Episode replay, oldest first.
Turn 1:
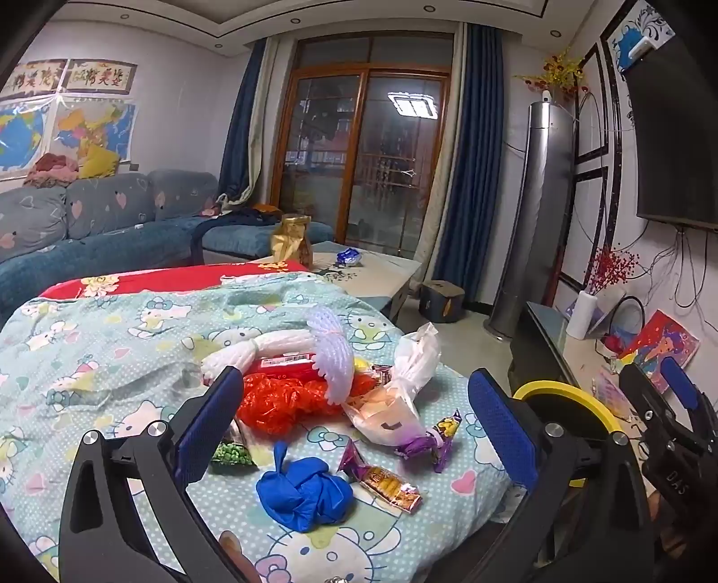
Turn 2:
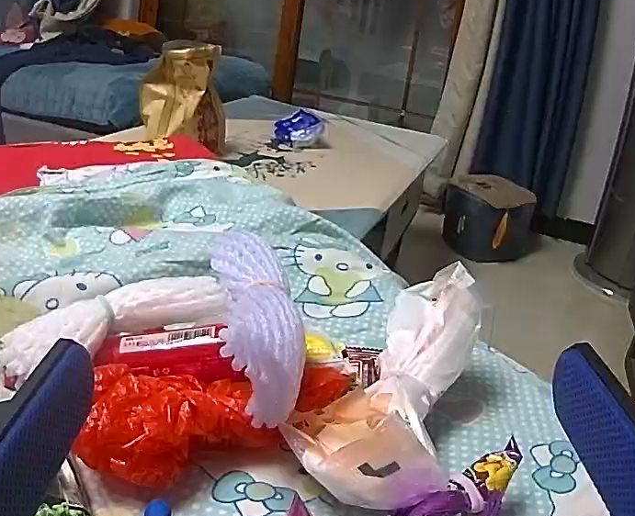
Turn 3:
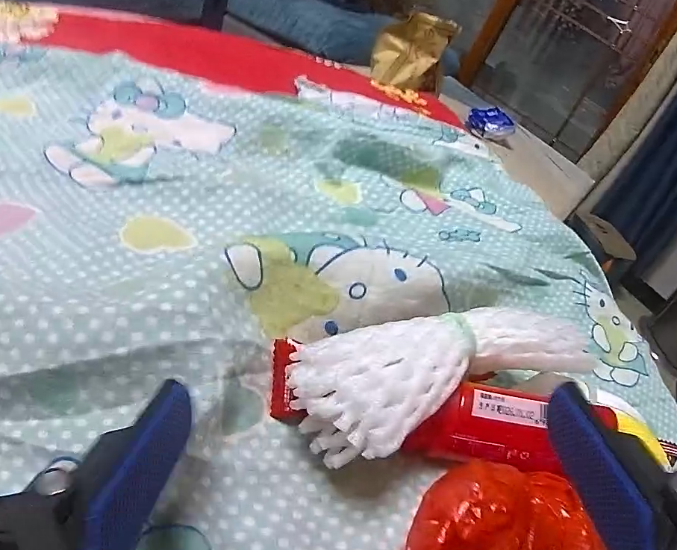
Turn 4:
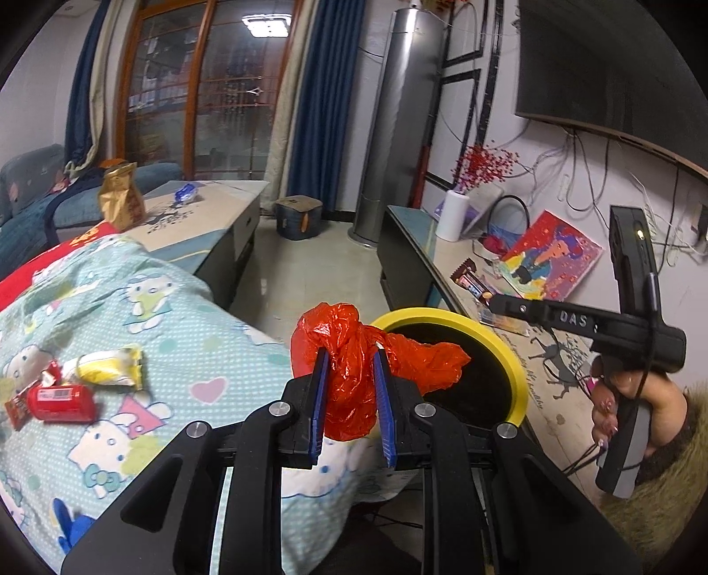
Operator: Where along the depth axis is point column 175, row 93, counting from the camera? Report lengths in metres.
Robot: 1.55 metres.
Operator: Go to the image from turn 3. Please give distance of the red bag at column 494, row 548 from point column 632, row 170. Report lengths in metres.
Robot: 2.11 metres.
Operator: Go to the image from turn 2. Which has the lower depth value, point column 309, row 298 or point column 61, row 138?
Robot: Point column 309, row 298.
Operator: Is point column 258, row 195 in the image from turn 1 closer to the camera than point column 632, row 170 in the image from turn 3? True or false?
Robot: False.
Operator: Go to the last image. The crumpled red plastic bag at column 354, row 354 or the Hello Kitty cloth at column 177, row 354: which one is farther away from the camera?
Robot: The Hello Kitty cloth.
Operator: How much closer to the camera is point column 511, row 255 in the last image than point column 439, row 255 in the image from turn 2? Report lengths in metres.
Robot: 1.13 metres.
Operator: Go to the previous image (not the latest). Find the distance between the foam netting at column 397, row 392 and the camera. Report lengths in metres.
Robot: 0.15 metres.
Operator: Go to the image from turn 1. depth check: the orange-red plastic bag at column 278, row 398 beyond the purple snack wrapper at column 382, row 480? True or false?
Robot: True.
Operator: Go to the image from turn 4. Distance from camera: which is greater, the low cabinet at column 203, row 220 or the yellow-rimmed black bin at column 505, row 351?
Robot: The low cabinet.
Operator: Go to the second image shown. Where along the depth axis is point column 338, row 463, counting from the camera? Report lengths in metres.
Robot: 0.24 metres.
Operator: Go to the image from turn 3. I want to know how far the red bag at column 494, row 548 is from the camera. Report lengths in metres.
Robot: 0.11 metres.
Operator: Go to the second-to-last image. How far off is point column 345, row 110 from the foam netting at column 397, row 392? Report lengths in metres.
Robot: 0.34 metres.
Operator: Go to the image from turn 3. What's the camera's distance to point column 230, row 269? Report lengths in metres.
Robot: 0.17 metres.
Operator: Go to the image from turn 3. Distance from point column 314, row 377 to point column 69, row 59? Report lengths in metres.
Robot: 0.30 metres.
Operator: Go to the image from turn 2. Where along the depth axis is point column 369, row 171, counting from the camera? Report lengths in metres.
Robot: 1.32 metres.
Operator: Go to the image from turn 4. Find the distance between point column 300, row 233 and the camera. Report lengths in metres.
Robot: 1.81 metres.
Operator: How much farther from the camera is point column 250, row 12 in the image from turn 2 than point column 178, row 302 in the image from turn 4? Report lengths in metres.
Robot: 2.34 metres.
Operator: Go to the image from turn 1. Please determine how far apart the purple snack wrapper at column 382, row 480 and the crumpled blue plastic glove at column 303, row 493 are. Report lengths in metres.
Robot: 0.07 metres.
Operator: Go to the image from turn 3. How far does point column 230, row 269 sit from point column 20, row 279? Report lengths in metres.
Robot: 0.09 metres.
